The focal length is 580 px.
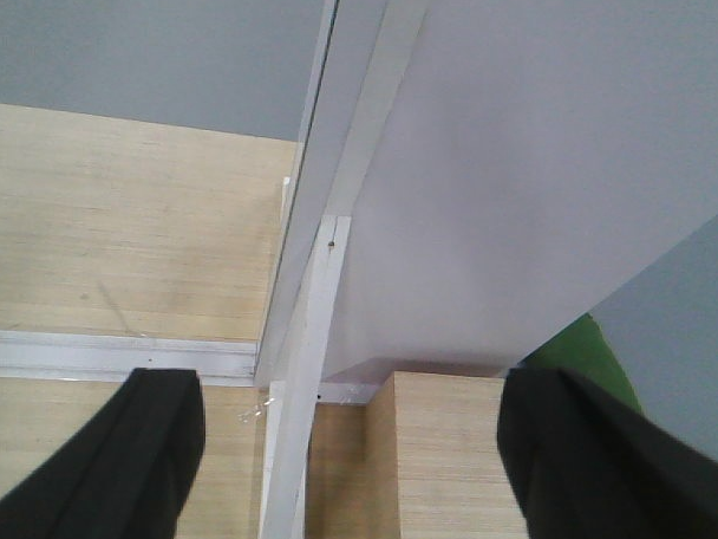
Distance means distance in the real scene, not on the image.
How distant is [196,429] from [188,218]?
1.123 m

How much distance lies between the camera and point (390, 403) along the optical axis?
0.912 m

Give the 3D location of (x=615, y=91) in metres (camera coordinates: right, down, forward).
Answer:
(0.199, -0.138, 0.457)

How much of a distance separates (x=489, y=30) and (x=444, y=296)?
1.336 feet

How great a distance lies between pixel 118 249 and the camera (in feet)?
3.640

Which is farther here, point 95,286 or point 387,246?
point 95,286

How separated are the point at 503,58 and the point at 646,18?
0.096 m

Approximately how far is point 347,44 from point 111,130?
3.360 ft

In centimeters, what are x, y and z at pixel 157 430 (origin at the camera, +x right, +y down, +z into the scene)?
(-3.1, 2.5, 9.2)

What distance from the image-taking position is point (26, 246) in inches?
42.21

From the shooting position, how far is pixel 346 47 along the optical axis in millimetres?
386

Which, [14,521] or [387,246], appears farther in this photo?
[387,246]

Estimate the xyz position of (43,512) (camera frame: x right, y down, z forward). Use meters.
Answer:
(-0.039, 0.030, 0.073)

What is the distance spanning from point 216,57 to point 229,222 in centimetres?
35.9

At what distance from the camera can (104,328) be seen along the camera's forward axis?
1.030 metres

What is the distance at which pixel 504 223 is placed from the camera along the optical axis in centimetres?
61.2

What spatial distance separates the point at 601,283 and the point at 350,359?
0.405 metres

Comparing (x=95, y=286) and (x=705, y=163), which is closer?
(x=705, y=163)

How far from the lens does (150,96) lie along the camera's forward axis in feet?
4.423

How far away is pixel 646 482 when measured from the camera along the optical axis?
0.254 feet

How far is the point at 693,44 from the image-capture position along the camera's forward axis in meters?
0.419

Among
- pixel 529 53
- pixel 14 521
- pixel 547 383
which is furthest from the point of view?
pixel 529 53

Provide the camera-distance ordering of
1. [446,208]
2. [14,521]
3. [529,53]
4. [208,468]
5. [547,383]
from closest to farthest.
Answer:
[14,521] < [547,383] < [529,53] < [446,208] < [208,468]
